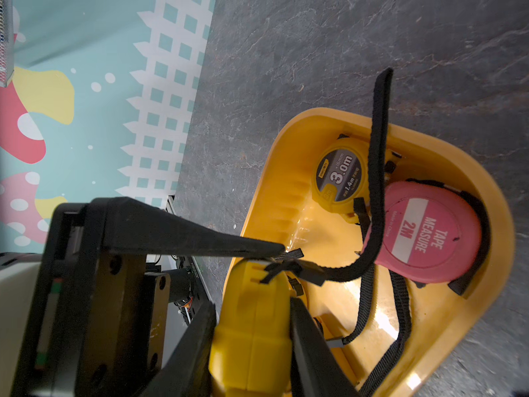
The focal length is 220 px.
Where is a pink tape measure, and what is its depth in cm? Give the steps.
Position in the image: (431, 240)
Edge pixels: (423, 282), (437, 187)
Span in pixels = sqrt((437 - 423)**2 + (282 - 187)**2) = 96 px
Real span ~ 5.6 cm
Distance = focal length * real span / span in pixels = 220 * 5.6 / 96 = 12.8 cm
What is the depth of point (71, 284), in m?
0.086
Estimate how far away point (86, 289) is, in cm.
8.4
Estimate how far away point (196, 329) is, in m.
0.076
